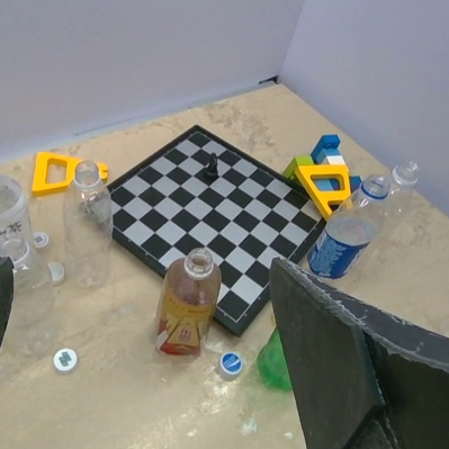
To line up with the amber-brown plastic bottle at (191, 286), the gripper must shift right.
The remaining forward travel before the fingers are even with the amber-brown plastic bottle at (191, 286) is 156 mm.
